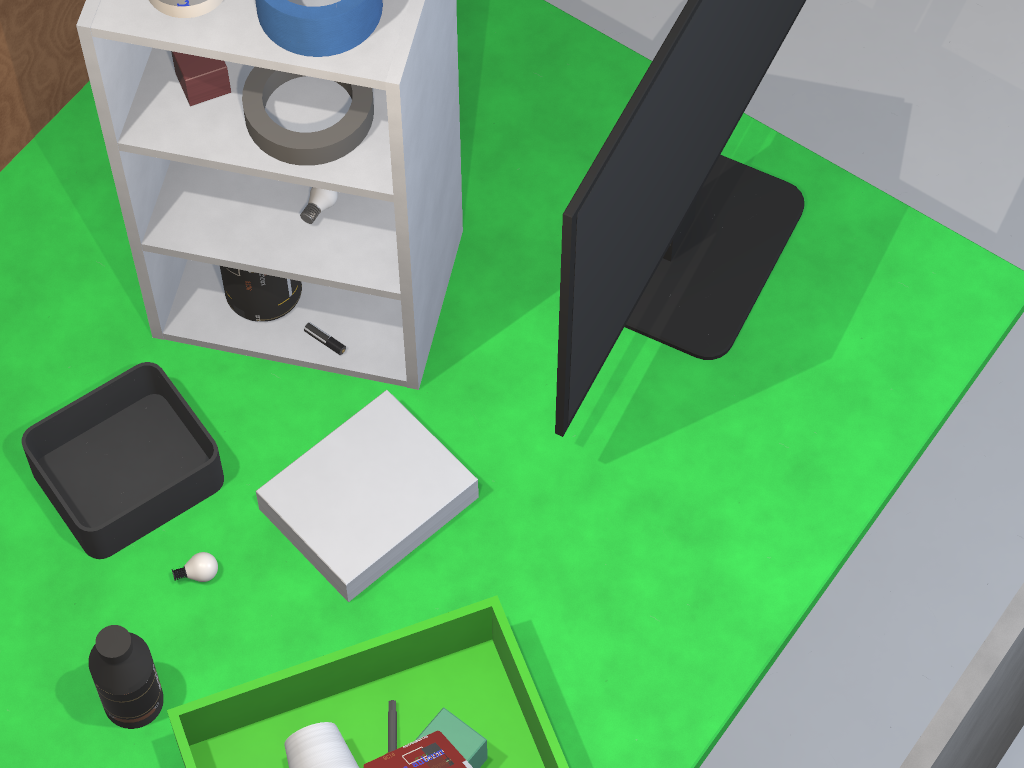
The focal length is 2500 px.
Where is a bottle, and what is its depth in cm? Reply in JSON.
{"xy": [125, 678], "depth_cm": 210.5}
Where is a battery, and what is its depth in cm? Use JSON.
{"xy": [324, 338], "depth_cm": 236.0}
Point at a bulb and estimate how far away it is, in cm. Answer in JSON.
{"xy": [198, 568], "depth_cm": 223.8}
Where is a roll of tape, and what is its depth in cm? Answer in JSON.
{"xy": [299, 142], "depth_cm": 207.1}
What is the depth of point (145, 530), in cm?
227.4
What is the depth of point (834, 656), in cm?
292.8
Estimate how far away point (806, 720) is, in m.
2.889
